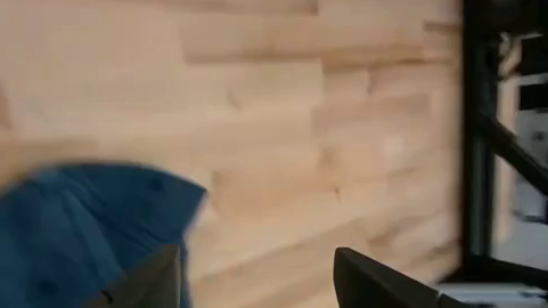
Input: Which way must you shift to be aligned with the cap at pixel (56, 257): left or right?
Output: left
Input: How far does the arm still need to advance before the fingertips are even with the cap at pixel (56, 257)?
Output: 4.8 inches
